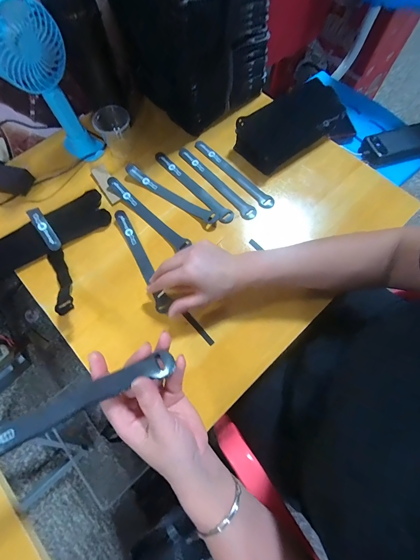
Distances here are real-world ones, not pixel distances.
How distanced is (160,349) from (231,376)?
16.8 cm

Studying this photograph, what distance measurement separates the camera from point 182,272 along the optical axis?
0.333 metres

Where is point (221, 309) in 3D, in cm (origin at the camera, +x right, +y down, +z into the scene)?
(1.7, 4.5, 39.7)

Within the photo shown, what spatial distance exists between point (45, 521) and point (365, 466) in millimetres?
877

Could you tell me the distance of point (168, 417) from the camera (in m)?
0.237

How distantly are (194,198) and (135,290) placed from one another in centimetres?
19.7

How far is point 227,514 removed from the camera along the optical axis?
0.248 metres

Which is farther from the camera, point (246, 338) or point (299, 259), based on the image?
point (246, 338)

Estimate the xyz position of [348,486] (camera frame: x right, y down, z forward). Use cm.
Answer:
(17.3, 25.8, 32.5)

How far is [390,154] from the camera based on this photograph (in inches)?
25.99

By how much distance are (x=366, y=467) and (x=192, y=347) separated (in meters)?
0.266

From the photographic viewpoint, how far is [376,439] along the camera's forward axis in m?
0.332

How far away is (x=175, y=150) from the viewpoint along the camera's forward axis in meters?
0.528

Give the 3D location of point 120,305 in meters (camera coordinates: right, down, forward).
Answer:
(-0.141, 0.040, 0.409)

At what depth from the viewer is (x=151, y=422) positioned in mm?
230

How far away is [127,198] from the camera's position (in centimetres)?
47.5

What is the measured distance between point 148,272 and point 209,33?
0.412 meters

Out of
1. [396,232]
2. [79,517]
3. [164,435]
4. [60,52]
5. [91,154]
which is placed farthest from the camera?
[79,517]

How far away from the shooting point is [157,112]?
0.536 meters

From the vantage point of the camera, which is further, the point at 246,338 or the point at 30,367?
the point at 30,367

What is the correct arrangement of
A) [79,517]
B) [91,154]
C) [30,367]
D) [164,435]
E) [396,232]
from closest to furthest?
[164,435]
[396,232]
[91,154]
[79,517]
[30,367]

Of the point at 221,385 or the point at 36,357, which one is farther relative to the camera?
the point at 36,357

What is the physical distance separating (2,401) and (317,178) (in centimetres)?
112.4
